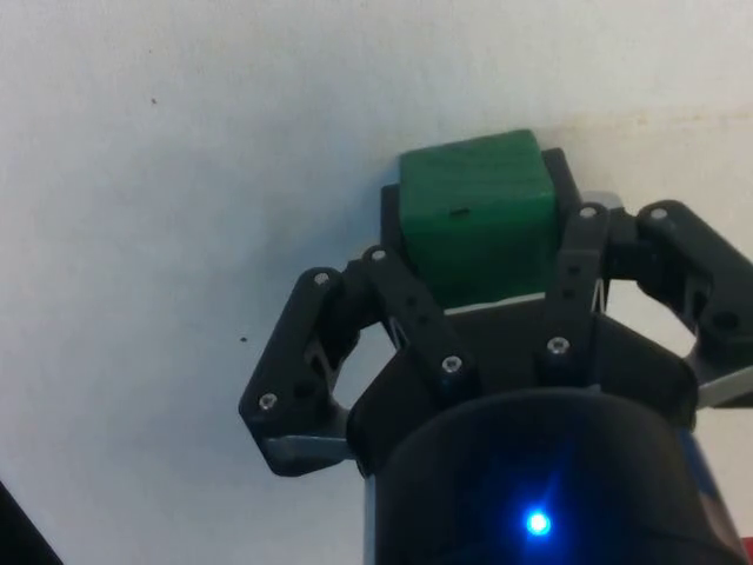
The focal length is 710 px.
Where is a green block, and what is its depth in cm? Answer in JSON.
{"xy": [477, 223], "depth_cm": 21.9}
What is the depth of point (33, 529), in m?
0.43
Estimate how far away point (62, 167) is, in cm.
27.8
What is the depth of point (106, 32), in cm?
24.5
